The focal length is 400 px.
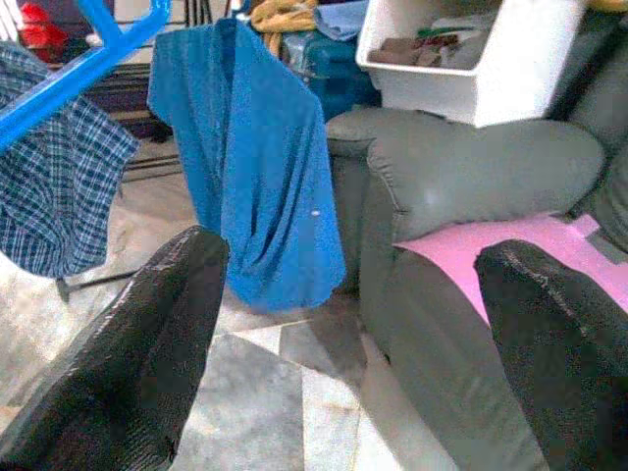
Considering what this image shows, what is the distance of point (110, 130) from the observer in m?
0.54

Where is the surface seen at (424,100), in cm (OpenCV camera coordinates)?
(25.2, -29.9, 90.9)

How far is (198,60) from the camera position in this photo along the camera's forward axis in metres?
0.72

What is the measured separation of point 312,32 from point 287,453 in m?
0.99

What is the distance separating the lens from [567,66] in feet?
3.15

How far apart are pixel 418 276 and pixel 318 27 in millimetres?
705

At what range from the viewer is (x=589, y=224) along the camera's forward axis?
30.64 inches

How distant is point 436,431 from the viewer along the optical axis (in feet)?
2.73

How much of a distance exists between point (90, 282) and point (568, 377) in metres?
1.27

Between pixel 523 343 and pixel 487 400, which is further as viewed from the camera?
pixel 487 400

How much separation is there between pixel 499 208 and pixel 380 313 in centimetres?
33.4

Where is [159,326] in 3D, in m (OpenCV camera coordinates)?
(-0.025, 0.015, 0.064)

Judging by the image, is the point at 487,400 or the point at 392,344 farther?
the point at 392,344

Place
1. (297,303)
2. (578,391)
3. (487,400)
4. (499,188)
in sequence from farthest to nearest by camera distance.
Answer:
(297,303) → (499,188) → (487,400) → (578,391)

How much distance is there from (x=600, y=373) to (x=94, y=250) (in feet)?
2.32

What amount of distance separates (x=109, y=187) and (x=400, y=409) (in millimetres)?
754

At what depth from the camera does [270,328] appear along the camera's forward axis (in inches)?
42.03

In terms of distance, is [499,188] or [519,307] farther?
[499,188]

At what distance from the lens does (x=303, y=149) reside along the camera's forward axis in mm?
718

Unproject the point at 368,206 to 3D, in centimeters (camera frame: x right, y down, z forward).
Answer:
(11.5, -5.3, 84.7)

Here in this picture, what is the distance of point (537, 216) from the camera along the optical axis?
828 millimetres

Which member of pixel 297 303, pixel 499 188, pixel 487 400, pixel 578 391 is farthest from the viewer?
pixel 297 303

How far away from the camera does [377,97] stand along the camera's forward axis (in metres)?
1.04
